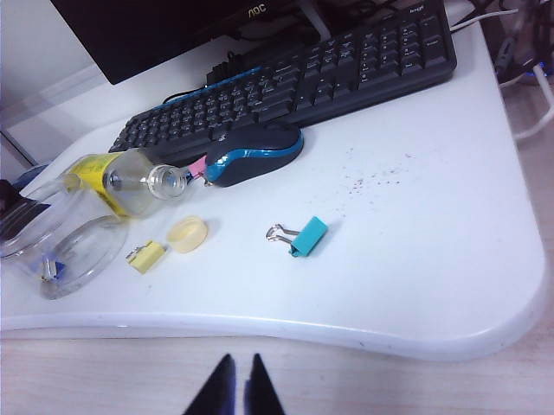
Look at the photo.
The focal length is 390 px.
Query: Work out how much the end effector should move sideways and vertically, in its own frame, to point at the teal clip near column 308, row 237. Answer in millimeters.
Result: right 23 millimeters; down 63 millimeters
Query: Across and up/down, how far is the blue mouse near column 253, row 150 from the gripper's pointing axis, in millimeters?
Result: left 21 millimeters; down 55 millimeters
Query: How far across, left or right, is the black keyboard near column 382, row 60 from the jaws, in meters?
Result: right 0.094 meters
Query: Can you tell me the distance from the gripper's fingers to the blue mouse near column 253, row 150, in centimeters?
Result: approx. 25.9 centimeters
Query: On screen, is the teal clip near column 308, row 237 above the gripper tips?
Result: yes
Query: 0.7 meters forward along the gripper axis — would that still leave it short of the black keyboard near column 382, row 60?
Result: no
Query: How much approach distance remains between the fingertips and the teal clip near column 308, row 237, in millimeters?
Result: approx. 137 millimeters
